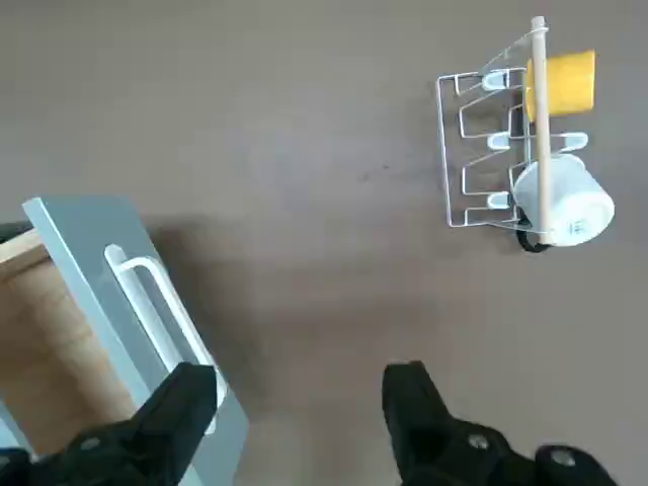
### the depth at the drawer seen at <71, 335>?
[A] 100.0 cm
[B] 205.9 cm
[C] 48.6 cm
C

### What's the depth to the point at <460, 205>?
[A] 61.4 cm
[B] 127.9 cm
A

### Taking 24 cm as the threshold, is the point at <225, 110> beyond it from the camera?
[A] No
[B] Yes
B

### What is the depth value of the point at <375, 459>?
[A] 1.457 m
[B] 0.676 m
B

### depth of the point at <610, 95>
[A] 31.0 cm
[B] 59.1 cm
B

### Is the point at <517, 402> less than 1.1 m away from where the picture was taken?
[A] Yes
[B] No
A

